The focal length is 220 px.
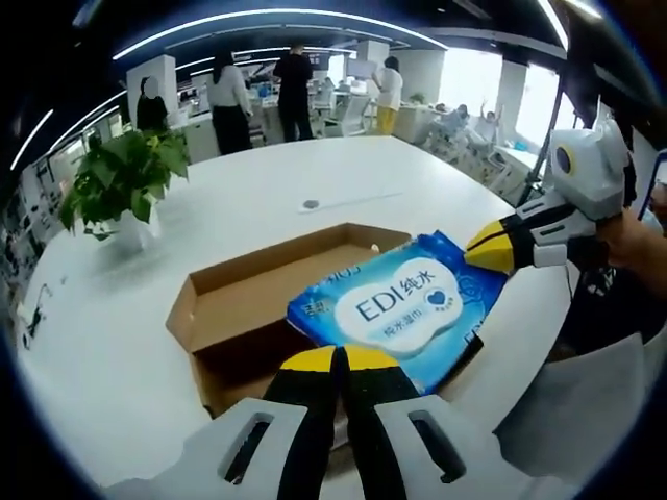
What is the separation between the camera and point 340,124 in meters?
2.28

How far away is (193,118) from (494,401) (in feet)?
13.23

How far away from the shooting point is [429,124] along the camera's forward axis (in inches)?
142.19

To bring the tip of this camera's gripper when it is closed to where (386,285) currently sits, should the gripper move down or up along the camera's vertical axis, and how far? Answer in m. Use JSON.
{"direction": "up", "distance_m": 0.022}

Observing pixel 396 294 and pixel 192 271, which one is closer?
pixel 396 294

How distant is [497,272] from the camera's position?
0.16 metres

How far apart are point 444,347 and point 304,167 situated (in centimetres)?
72.0

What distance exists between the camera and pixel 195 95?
3492 mm

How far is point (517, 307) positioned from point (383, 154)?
770 millimetres

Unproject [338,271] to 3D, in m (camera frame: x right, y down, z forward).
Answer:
(-0.005, 0.033, 0.313)

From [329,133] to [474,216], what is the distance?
2.36 meters

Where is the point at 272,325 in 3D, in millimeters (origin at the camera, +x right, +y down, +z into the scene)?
(-74, 83, 217)

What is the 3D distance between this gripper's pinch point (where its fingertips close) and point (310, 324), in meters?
0.03

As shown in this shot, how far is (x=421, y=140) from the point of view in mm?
3764

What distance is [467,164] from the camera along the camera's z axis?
3151 mm

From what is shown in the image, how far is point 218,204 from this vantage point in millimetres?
538

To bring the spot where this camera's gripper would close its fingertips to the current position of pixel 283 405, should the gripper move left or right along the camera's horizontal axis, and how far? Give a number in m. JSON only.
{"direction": "left", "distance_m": 0.017}

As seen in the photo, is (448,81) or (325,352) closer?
(325,352)

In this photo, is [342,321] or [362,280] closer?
[342,321]

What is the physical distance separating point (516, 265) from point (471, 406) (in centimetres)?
22.3

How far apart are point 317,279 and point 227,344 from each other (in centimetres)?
14.8

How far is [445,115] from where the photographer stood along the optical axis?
327.5cm

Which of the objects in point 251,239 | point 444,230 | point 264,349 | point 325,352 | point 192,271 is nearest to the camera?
point 325,352

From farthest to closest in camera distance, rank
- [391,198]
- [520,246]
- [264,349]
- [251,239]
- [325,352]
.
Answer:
[391,198] → [251,239] → [264,349] → [520,246] → [325,352]

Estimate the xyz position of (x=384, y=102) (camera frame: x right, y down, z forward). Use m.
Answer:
(0.592, -2.027, 2.539)

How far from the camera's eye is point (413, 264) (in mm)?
182

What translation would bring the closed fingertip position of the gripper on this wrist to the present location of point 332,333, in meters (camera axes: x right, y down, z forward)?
(-0.003, 0.005, 0.011)
